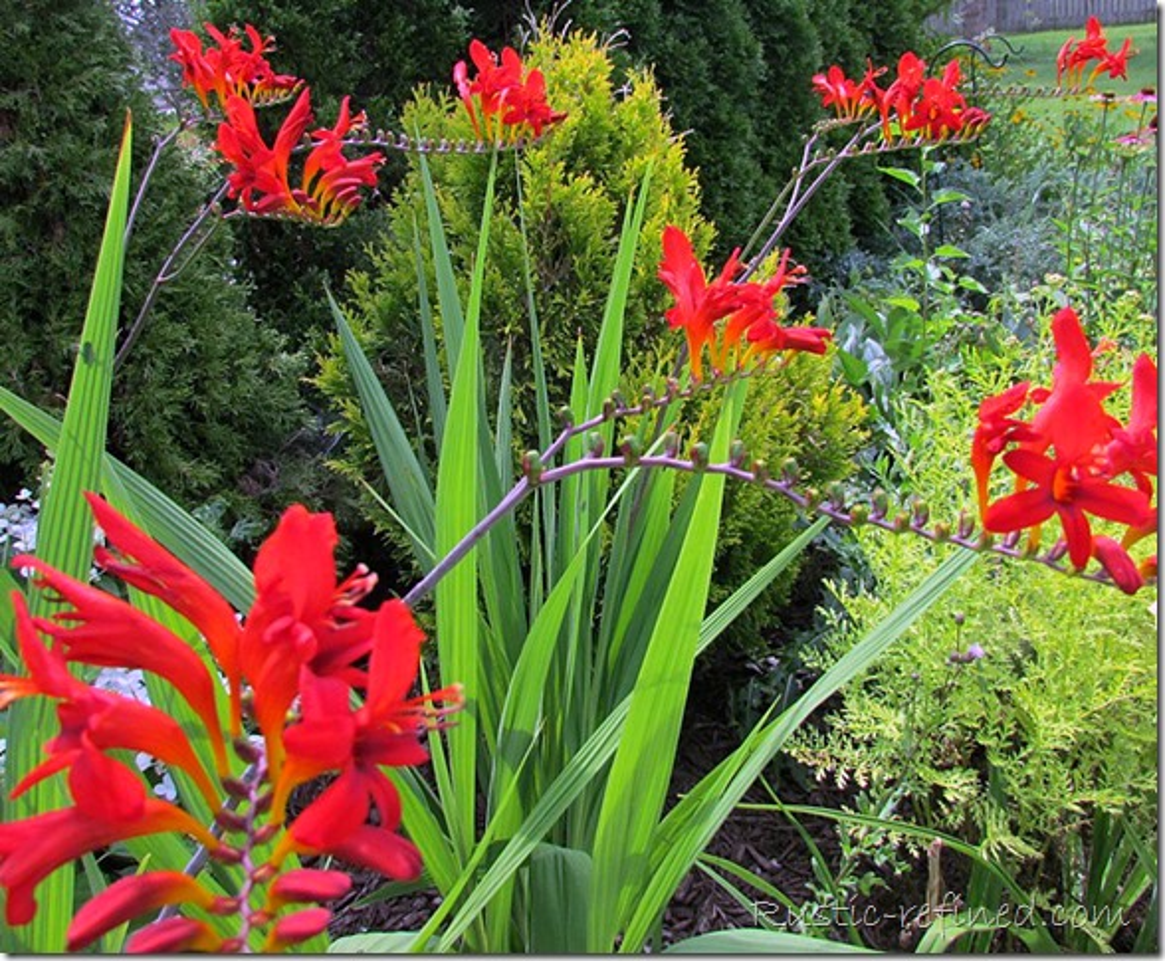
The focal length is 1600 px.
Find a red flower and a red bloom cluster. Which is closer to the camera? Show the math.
Red flower: pixel (361, 751), depth ≈ 44.6 cm
Red bloom cluster: pixel (1074, 458), depth ≈ 57.2 cm
Comparison: 44.6 < 57.2
Answer: red flower
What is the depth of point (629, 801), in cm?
66.5
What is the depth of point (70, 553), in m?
0.584
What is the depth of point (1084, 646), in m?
0.857
